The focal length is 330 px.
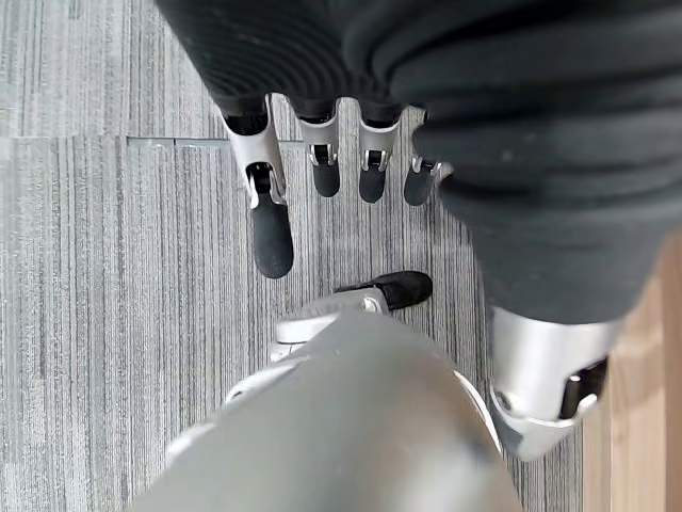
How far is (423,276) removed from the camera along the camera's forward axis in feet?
2.018

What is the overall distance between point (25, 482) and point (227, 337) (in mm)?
415

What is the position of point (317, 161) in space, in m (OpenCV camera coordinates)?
(-0.017, -0.062, 0.185)

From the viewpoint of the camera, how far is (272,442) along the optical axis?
0.344ft

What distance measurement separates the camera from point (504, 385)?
80 mm

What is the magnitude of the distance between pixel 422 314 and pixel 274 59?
58.9cm

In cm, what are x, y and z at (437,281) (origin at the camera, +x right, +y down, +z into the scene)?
(16.8, 1.5, 62.8)

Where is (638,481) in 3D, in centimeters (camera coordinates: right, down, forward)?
(51.6, 37.0, 58.9)

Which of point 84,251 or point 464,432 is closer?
point 464,432

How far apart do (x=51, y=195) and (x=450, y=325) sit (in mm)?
740

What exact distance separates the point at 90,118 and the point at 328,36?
2.372 feet

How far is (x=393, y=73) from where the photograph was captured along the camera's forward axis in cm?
6.0

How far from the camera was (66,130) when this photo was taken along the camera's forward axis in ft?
1.910

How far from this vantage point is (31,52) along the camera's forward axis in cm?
58.0

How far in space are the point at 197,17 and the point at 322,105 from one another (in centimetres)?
8.3

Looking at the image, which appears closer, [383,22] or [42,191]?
[383,22]

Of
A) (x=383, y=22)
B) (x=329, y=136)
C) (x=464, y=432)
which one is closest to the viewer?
(x=383, y=22)

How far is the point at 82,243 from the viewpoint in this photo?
22.92 inches

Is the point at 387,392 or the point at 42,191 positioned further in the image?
the point at 42,191

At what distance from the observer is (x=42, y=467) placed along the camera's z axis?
565 mm

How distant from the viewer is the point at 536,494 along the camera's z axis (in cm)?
64.5

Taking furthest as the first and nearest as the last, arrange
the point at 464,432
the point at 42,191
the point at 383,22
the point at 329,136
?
the point at 42,191 → the point at 329,136 → the point at 464,432 → the point at 383,22

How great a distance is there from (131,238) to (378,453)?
634 millimetres
